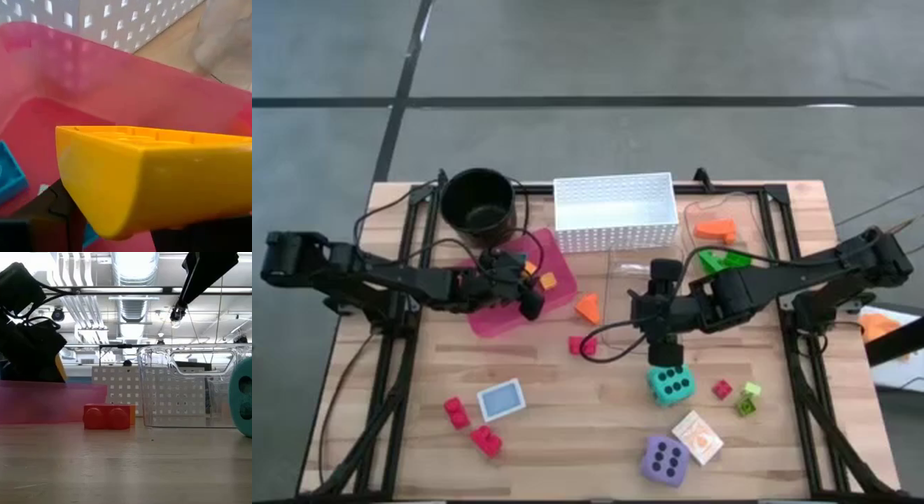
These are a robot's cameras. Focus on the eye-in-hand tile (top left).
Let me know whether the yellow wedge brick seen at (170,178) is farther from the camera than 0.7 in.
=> yes
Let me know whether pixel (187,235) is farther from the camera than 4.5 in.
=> no
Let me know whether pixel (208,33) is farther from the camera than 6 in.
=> yes
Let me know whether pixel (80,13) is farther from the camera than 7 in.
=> no
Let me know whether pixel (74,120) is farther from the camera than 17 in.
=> no
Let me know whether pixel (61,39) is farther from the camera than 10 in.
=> no
